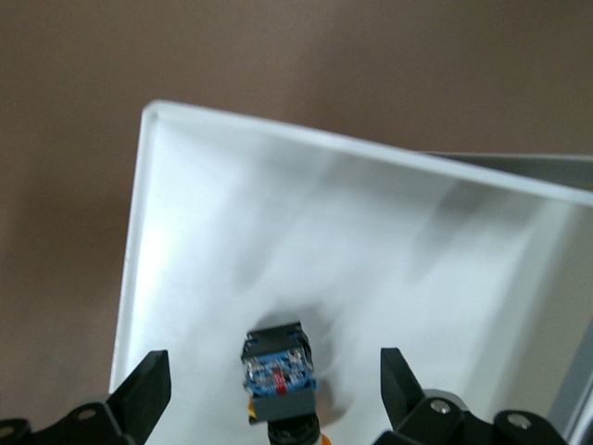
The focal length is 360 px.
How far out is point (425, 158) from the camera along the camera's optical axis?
7.04 inches

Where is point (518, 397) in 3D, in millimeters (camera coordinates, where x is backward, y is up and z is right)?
(-220, -107, 136)

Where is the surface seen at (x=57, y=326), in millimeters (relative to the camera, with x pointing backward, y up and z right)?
(-409, -119, -278)

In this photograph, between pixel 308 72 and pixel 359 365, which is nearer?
pixel 359 365

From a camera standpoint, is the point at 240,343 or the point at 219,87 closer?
the point at 240,343

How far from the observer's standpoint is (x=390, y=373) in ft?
0.427

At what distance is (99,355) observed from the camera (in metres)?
0.421

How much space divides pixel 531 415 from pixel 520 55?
0.400 meters

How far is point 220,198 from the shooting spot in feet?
0.655

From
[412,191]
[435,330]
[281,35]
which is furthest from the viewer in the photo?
[281,35]

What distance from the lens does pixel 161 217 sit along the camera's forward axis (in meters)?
0.202

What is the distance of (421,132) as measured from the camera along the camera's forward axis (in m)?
0.388

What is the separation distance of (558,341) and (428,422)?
16.2 cm

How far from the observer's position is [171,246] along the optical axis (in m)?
0.208

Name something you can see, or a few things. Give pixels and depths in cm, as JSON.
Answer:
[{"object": "button", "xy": [278, 373], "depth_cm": 20.4}]

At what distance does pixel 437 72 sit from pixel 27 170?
44.1 cm

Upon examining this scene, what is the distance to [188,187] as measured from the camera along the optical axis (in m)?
0.196

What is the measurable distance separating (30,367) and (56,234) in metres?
0.171
